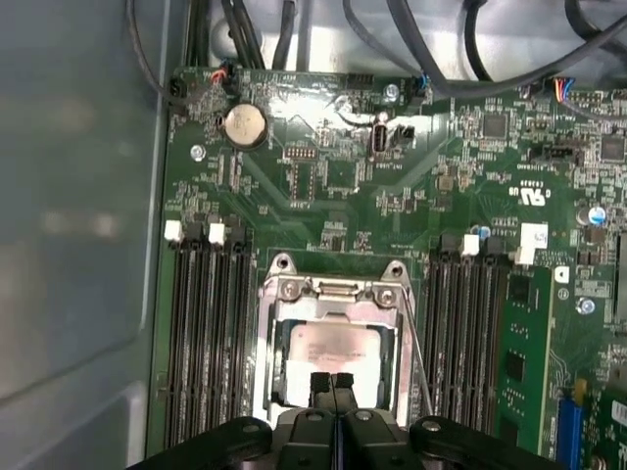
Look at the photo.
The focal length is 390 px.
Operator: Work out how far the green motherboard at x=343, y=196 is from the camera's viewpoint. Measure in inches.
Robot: About 7.6in from the camera.
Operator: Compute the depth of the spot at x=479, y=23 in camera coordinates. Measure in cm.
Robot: About 20.4cm from the camera.
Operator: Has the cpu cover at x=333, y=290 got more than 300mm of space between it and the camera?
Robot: No
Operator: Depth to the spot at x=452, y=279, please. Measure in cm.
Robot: I'd estimate 18.6cm.
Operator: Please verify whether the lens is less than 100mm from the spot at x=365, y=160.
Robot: No
